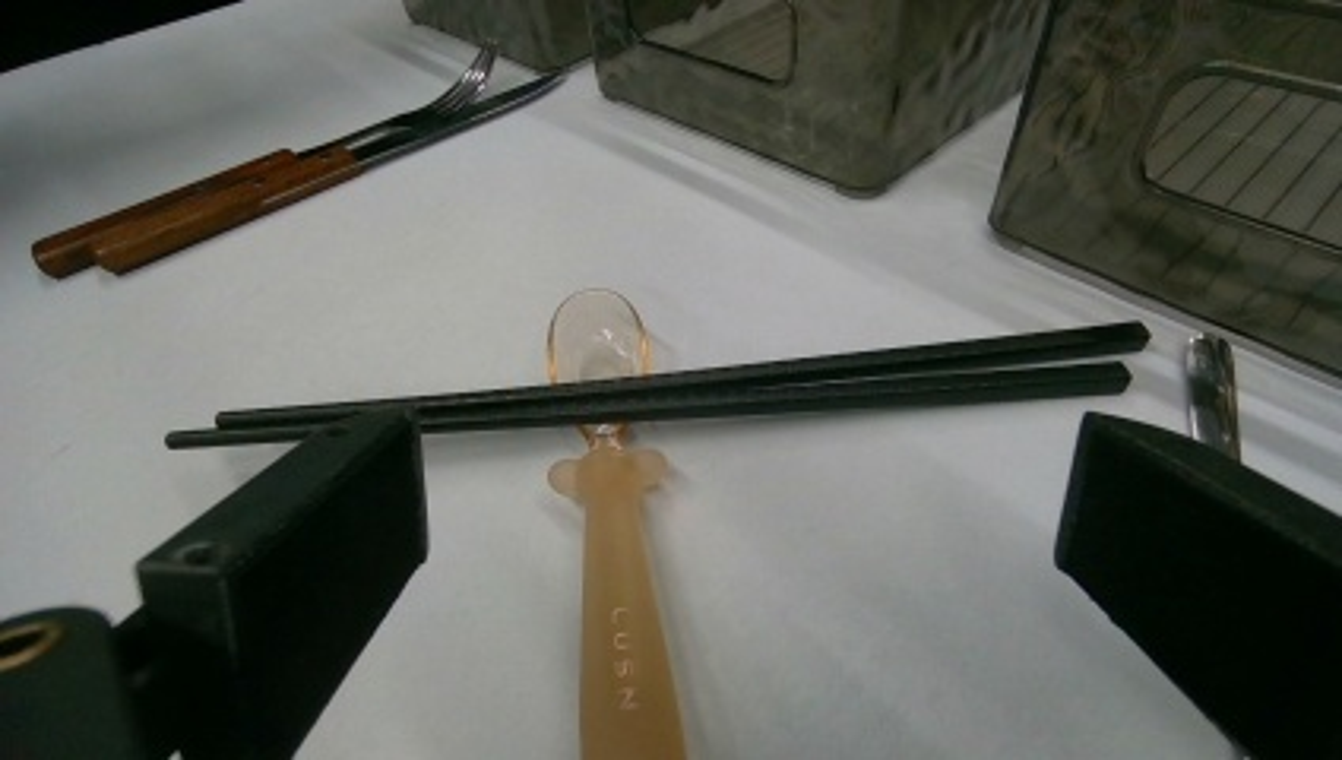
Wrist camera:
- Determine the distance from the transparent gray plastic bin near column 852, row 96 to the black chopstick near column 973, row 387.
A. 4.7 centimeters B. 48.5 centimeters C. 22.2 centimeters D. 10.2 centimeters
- D
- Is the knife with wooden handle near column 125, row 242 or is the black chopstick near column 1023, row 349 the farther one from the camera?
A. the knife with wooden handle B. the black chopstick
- A
